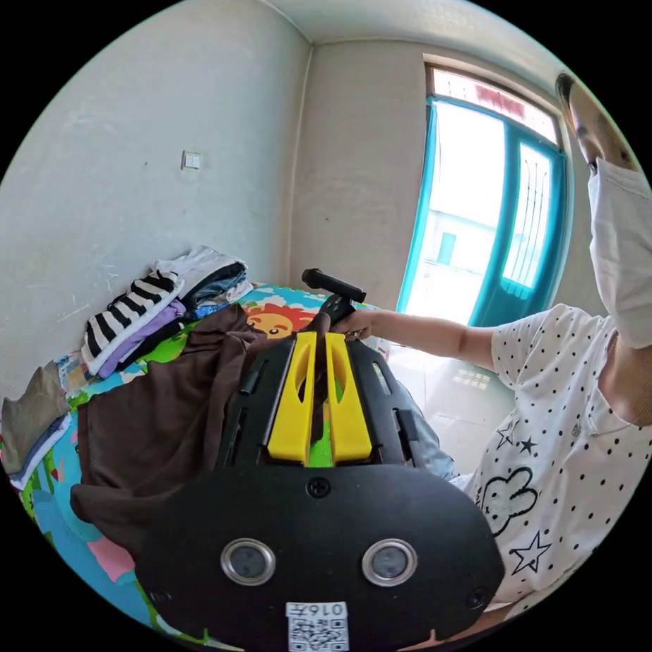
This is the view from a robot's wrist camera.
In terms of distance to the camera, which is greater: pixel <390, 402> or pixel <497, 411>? pixel <497, 411>
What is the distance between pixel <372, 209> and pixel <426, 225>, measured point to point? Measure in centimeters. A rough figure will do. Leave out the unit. 54
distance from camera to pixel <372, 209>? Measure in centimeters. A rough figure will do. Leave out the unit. 168
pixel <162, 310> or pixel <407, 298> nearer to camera pixel <162, 310>
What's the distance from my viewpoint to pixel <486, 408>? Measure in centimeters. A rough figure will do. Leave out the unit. 143
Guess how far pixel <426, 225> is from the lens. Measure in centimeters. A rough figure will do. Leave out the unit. 162
